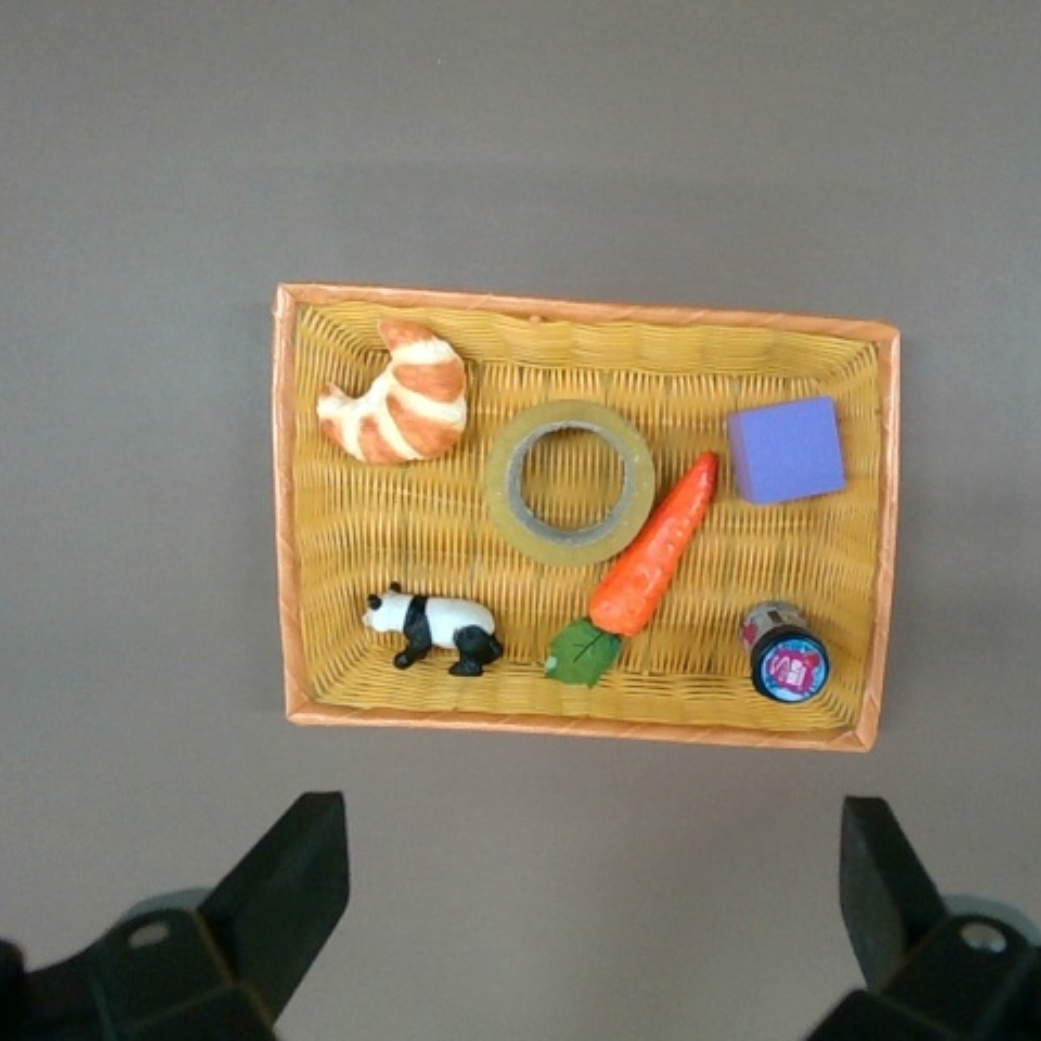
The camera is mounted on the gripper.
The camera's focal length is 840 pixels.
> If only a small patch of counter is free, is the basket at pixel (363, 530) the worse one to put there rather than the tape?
Yes.
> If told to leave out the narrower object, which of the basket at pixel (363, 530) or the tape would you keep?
The basket.
